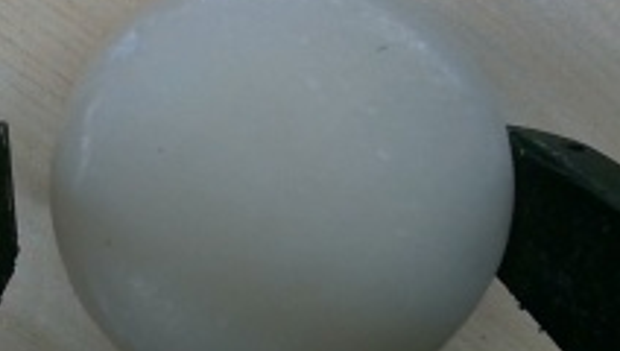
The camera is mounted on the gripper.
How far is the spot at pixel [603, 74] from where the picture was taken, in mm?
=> 132 mm
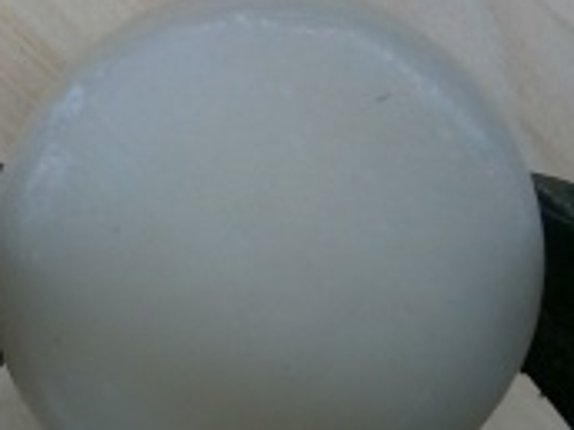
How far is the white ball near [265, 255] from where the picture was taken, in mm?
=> 76 mm
